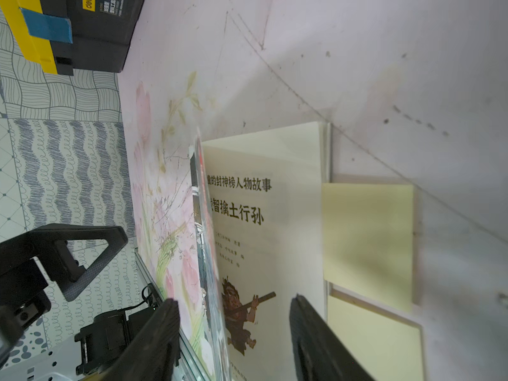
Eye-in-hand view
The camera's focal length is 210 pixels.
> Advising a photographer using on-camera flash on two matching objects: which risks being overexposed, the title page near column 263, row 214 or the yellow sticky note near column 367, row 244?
The yellow sticky note
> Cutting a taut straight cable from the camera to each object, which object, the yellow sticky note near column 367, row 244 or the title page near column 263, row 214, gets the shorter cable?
The yellow sticky note
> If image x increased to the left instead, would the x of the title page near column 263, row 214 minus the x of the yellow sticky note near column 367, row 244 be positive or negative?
Positive
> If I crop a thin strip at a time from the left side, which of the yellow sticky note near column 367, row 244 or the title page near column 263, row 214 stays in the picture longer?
The yellow sticky note
